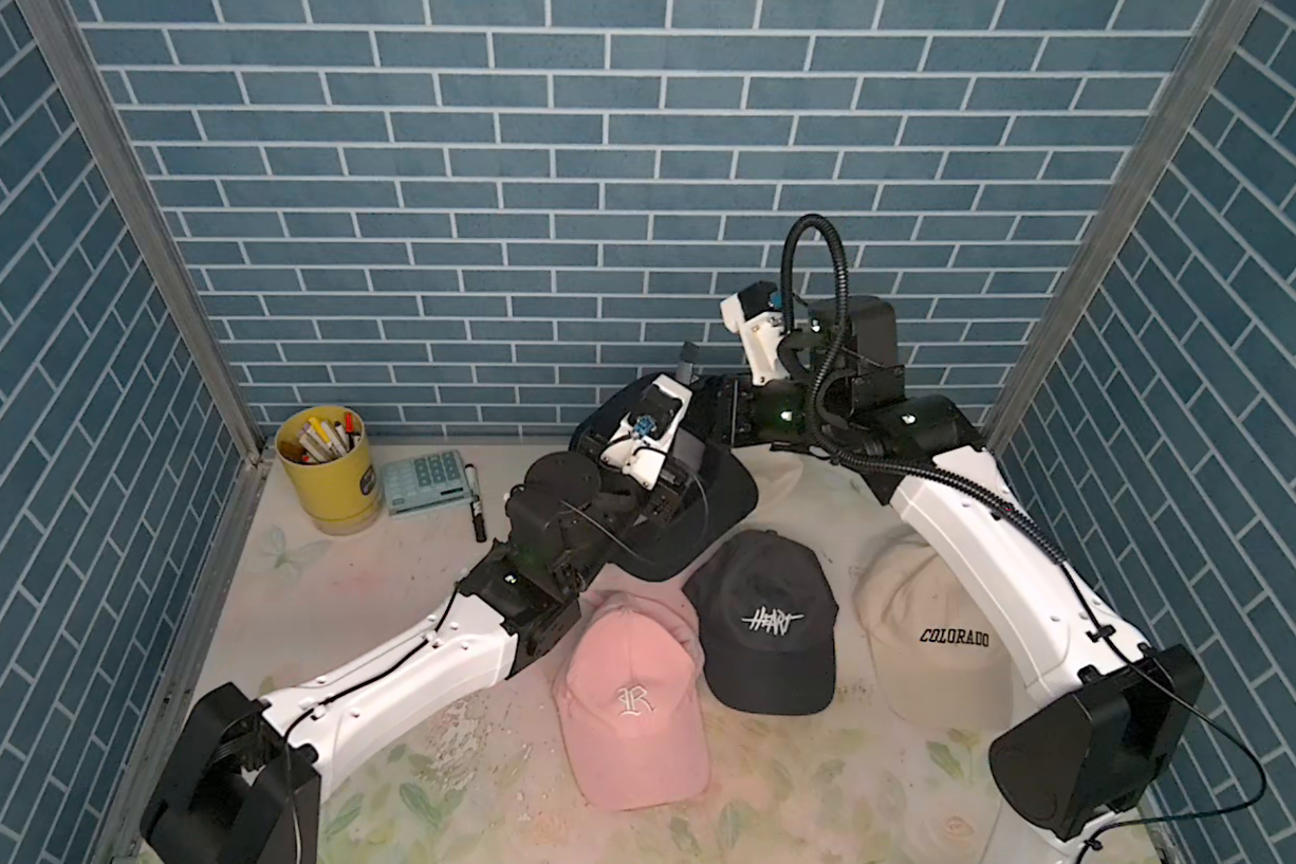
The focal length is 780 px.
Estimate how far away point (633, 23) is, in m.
0.81
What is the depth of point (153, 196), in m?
0.95
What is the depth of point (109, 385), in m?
0.91
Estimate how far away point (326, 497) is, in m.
1.08
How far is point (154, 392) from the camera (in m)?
1.00
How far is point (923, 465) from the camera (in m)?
0.56
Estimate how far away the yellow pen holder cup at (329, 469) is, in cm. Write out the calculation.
Real size: about 18.0 cm
Endpoints: (329, 405), (329, 533)
Apparent size = 533 - 405 = 128 px
Distance = focal length * real size / apparent size = 780 * 18.0 / 128 = 109.7 cm
